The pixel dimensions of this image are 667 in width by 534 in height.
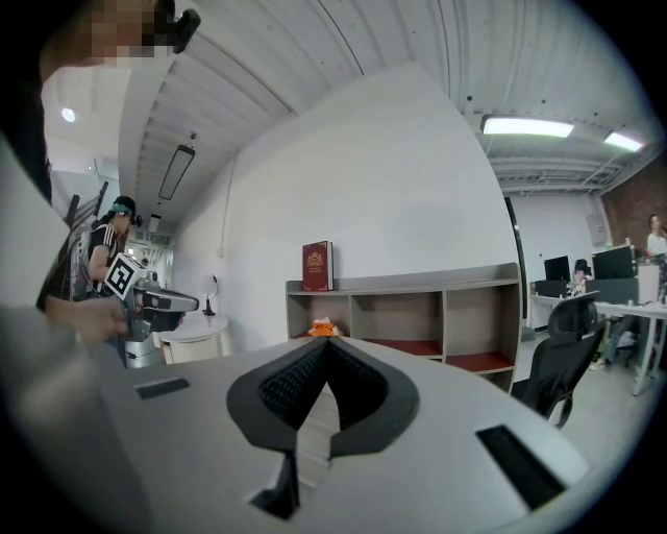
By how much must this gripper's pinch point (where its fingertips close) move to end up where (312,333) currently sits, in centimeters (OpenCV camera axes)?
(-7.8, 28.0, 59.1)

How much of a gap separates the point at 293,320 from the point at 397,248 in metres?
0.58

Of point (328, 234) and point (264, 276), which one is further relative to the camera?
point (264, 276)

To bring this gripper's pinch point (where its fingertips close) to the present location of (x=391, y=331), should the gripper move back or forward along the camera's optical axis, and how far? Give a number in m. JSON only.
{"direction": "forward", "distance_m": 0.485}

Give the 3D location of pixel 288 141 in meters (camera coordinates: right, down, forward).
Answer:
(-0.336, -0.968, 1.054)

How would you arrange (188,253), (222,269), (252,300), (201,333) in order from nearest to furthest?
(201,333), (252,300), (222,269), (188,253)

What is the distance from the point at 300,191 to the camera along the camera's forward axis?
2.985 feet

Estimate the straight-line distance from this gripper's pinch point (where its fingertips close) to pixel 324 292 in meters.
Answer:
0.52

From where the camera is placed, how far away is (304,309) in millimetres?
800

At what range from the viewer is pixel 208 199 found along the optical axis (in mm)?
1793

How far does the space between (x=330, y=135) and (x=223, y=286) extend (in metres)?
1.50

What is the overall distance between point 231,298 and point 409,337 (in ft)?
4.29

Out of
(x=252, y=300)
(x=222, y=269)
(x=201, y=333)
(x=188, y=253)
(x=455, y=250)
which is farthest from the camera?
(x=188, y=253)

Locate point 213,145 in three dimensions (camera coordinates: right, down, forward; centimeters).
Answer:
(-141.1, -140.9, 136.6)

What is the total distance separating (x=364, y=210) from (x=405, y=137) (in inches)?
17.88

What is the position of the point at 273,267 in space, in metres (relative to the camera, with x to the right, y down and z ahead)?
(-0.356, 0.033, 0.955)

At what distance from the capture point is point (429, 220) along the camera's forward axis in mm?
558

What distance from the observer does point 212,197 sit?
1.73 meters

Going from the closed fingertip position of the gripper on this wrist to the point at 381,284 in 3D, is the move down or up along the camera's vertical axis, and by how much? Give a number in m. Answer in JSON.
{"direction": "down", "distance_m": 0.037}

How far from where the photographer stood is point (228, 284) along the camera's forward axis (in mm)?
1231

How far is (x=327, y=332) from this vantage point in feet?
2.13

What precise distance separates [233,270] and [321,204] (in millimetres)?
934

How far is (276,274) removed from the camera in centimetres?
93.5

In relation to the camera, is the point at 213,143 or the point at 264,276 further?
the point at 213,143

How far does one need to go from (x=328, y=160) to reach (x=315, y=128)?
15.03 inches

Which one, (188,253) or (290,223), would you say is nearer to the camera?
(290,223)

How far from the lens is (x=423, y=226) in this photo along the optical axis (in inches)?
22.40
